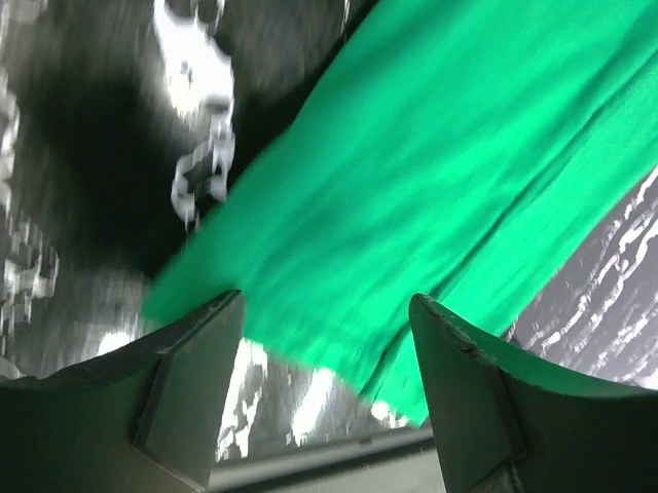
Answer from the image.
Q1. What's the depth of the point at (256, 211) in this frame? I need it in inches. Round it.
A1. roughly 5 in

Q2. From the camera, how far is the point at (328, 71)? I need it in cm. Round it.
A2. roughly 13 cm

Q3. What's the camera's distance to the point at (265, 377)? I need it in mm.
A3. roughly 190 mm

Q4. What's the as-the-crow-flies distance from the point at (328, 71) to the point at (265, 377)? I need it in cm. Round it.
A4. roughly 14 cm

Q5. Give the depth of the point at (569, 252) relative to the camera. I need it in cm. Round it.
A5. roughly 25 cm

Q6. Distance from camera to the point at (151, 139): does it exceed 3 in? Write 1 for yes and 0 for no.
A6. 1

